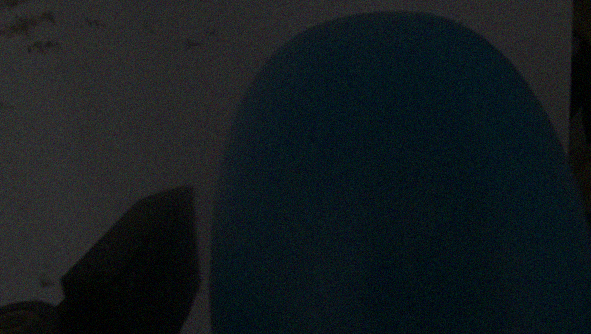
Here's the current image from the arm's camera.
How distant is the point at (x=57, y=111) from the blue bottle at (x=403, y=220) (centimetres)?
around 20.2cm

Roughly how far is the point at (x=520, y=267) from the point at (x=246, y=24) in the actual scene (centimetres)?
around 17.2cm

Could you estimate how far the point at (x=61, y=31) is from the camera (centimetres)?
around 21.6cm

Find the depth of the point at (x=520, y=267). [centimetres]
around 6.7cm

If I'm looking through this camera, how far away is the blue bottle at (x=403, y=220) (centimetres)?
around 7.0cm

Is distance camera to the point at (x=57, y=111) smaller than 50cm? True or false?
true

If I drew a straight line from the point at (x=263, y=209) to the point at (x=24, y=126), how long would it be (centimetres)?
around 19.7cm

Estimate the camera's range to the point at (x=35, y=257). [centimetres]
around 23.8cm

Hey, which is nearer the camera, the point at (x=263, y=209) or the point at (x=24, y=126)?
the point at (x=263, y=209)

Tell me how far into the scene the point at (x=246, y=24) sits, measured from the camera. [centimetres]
around 21.1cm

